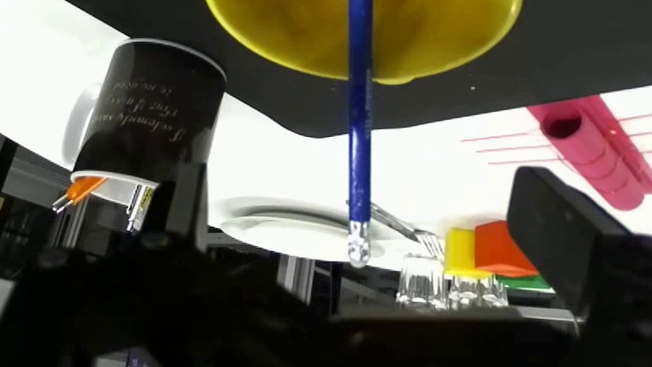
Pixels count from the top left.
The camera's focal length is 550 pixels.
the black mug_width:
82 mm.
